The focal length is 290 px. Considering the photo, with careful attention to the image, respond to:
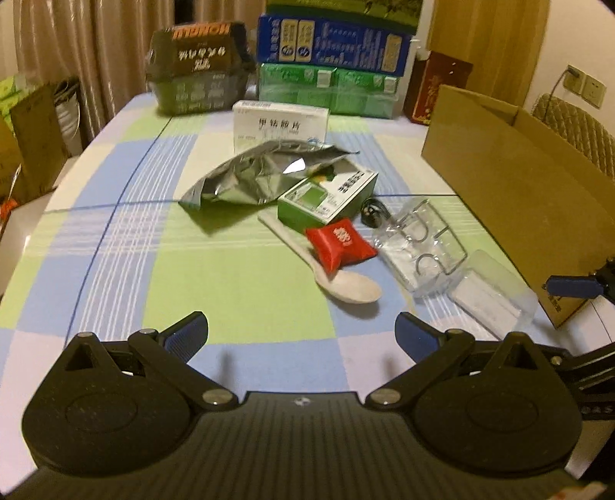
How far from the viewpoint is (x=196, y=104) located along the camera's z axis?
0.43 metres

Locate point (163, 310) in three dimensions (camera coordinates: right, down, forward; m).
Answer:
(-0.112, 0.046, 0.203)

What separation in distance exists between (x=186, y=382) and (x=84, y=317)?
0.20m

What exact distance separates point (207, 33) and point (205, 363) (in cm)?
46.0

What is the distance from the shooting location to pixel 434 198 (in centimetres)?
34.4

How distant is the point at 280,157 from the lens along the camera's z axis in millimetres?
267

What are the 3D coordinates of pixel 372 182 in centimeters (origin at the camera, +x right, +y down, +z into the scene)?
(7.0, -7.4, 30.2)

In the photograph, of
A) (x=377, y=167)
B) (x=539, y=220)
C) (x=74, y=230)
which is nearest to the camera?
(x=539, y=220)

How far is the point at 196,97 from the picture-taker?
0.42 m

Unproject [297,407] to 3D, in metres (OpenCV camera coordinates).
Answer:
(-0.002, 0.036, 0.059)

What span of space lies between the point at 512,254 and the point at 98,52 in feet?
4.74

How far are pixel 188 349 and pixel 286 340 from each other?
101 millimetres

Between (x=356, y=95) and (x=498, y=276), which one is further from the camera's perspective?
(x=356, y=95)

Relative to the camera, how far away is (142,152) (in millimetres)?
352

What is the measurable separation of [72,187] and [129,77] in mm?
975

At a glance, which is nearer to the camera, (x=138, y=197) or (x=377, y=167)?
(x=138, y=197)

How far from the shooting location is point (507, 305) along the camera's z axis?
23.5cm

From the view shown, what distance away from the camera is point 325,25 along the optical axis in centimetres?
35.5

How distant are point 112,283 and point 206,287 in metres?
0.09

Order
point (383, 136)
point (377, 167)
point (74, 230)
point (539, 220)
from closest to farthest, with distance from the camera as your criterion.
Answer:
point (539, 220) < point (74, 230) < point (377, 167) < point (383, 136)

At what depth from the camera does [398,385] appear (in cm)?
6.6

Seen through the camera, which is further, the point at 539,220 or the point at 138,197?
the point at 138,197

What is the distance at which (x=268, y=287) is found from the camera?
9.09 inches
